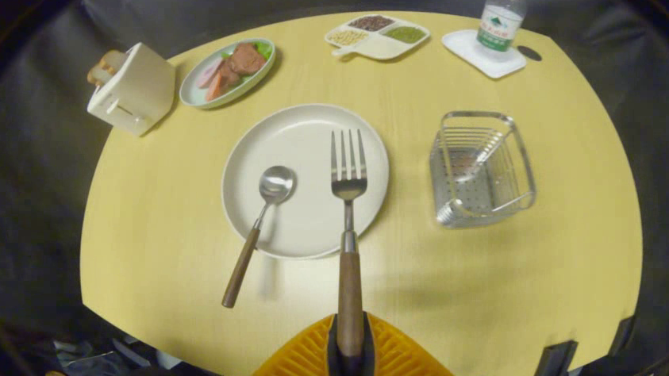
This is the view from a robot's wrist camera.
[INFO] closest to lens, pixel (512,116) or pixel (187,128): Pixel (512,116).
[INFO] estimated 3D distance, pixel (187,128) to pixel (512,116): 54.7 cm.
[INFO] distance from camera to pixel (464,124): 32.3 cm.
[INFO] nearer to lens (pixel (159,320) / pixel (153,193)): Pixel (159,320).
[INFO] pixel (402,105) depth value: 34.7 cm.
[INFO] sensor-to-pixel (561,185) distance: 26.9 cm.
